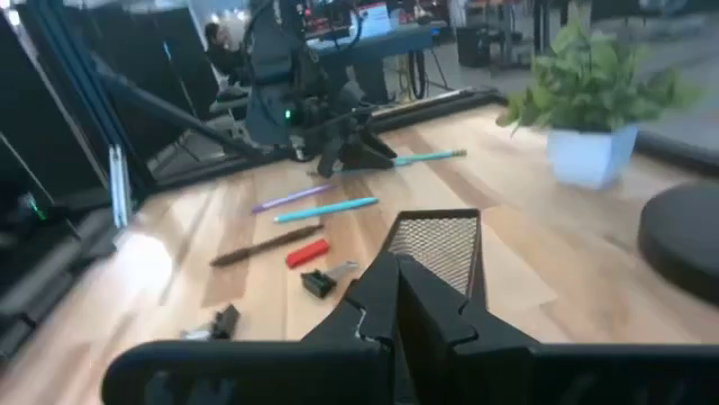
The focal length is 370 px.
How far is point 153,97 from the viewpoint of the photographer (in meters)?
0.651

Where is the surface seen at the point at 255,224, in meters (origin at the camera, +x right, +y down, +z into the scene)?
(-0.148, 0.027, 0.511)

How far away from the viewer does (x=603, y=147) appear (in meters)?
0.363

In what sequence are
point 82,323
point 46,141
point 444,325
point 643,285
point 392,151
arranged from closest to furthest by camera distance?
point 444,325, point 643,285, point 82,323, point 392,151, point 46,141

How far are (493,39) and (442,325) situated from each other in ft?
18.252

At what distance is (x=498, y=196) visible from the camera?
433 mm

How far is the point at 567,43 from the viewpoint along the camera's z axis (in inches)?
13.46

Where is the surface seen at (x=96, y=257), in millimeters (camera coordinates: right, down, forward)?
(-382, 75, 521)

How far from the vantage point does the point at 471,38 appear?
191.06 inches

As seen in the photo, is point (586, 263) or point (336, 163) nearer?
point (586, 263)

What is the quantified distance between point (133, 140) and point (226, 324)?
1.732 feet

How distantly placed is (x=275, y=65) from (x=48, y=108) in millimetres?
3428

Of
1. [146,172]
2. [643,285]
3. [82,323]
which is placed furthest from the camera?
[146,172]

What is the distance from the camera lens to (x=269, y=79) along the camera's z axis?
1.702 feet

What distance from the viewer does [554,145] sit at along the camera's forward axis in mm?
399

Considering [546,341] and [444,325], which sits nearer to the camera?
[444,325]

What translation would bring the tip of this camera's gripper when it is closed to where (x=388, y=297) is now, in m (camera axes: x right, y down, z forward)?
(-0.005, 0.001, -0.034)

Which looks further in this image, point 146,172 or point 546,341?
point 146,172

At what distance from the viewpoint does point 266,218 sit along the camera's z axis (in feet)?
1.697

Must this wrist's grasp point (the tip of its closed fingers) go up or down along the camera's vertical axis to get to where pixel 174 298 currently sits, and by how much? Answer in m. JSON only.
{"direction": "down", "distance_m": 0.083}

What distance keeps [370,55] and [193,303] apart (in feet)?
3.334

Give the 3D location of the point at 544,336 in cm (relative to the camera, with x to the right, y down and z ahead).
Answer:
(12.9, 9.2, 25.4)

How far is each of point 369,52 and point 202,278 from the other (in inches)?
38.43

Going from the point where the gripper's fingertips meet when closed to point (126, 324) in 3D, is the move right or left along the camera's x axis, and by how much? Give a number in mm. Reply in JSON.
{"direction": "left", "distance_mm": 252}

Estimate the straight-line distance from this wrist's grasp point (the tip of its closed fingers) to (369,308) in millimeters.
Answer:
41

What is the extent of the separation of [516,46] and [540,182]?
17.190 ft

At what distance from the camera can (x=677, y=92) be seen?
333 mm
